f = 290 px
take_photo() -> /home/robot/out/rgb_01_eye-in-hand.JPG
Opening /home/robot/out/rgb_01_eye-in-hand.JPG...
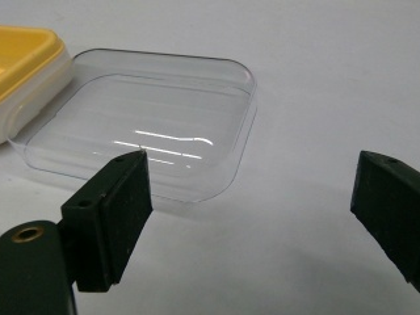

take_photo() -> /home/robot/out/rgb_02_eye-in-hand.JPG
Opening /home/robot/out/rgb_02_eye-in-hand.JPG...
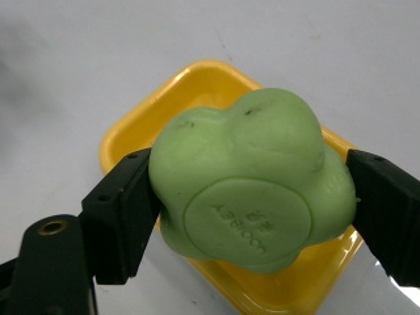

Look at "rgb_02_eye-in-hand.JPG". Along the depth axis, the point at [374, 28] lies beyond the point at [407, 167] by 5.3 cm.
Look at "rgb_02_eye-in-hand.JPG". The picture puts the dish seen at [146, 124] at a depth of 16.3 cm.
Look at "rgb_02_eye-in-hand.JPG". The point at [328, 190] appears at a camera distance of 7.5 cm.
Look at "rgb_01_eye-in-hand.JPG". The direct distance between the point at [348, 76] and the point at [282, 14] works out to 11.1 cm.
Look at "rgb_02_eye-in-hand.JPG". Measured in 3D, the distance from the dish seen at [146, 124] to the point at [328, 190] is 11.4 cm.
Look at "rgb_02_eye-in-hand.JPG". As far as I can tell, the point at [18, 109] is 21.2 cm from the camera.
